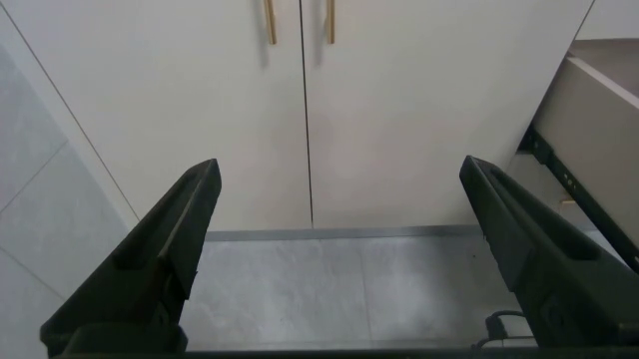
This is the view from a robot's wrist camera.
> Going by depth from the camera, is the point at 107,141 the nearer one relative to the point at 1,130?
No
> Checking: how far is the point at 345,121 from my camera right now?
549 millimetres
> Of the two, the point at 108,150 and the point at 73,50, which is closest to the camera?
The point at 73,50
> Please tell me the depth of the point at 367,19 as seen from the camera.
437 millimetres
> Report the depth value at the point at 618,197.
463 millimetres
